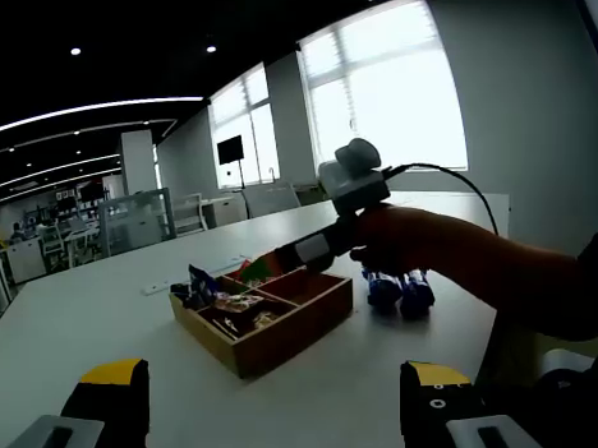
Operator: Which of these two is further from the camera: the spot at 399,56, the tray seen at 288,332?
Robot: spot at 399,56
Operator: Which of these two is further from the camera: the spot at 266,92, the spot at 377,26?
Robot: spot at 266,92
Operator: Which of these two is further from the camera: the spot at 323,144, the spot at 354,44?
Robot: spot at 323,144
Operator: Which of these two is further from the camera: the spot at 82,298, the spot at 322,86?
Robot: spot at 322,86
